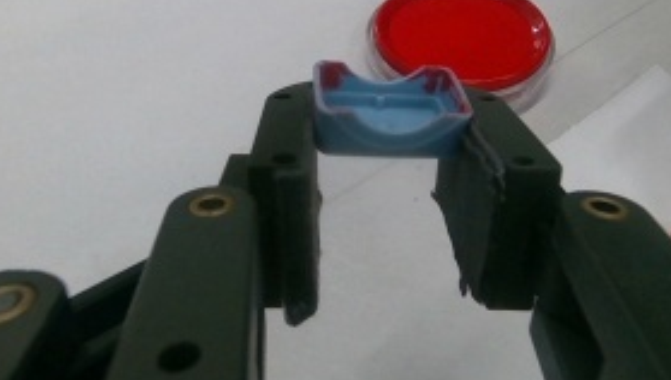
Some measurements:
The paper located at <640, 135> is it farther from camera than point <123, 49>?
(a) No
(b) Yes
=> (a)
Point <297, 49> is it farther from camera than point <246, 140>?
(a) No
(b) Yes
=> (b)
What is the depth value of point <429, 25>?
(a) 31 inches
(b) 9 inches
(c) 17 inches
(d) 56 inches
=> (b)
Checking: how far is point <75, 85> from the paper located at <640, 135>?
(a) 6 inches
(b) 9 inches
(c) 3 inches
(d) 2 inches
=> (b)
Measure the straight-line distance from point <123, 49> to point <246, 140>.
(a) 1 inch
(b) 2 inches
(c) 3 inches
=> (c)
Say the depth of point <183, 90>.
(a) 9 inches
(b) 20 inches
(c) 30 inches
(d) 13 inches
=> (a)
